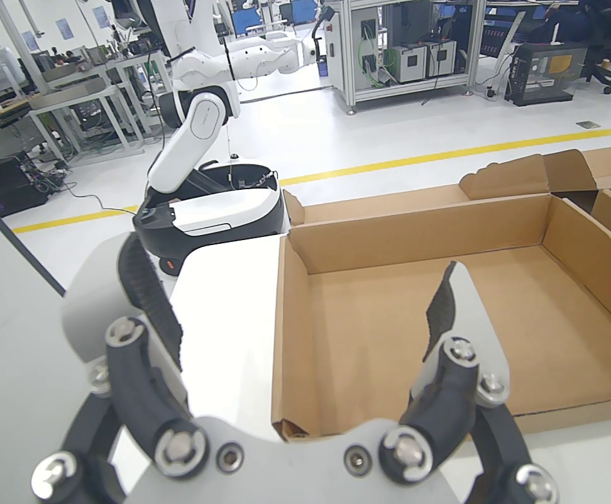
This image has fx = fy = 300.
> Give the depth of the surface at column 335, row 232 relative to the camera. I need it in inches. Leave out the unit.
14.5
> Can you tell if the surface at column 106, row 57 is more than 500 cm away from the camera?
no
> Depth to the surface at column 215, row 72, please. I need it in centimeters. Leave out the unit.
94.4
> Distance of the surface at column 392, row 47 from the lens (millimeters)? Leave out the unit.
2753
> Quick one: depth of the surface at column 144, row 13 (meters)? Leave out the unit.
0.856
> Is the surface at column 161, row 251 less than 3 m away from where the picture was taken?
yes
